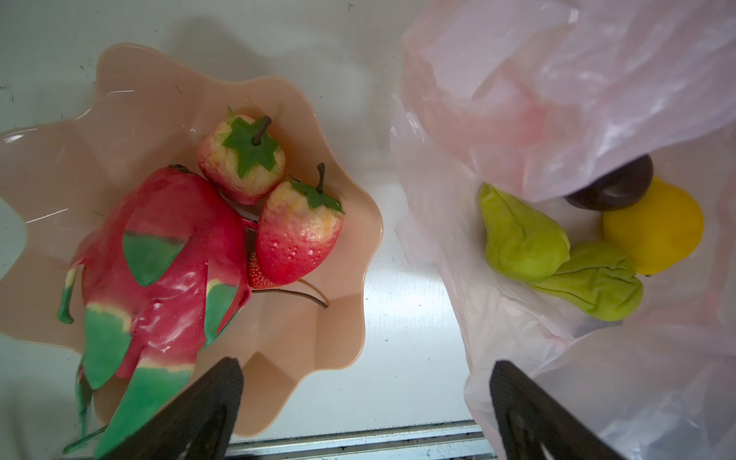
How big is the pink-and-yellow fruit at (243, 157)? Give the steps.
Actual size ~ 4.6 cm
Edge pixels: (218, 186), (267, 132)
Size in pixels = sqrt((267 - 218)**2 + (186 - 132)**2) = 73 px
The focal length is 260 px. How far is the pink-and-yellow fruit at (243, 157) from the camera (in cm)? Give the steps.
Distance = focal length * actual size / size in pixels = 260 * 4.6 / 73 = 16.4 cm
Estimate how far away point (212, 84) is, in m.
0.17
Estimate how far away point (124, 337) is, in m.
0.14
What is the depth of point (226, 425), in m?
0.09
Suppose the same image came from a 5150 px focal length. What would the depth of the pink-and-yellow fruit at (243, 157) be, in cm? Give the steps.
Distance = focal length * actual size / size in pixels = 5150 * 4.6 / 73 = 324.5 cm
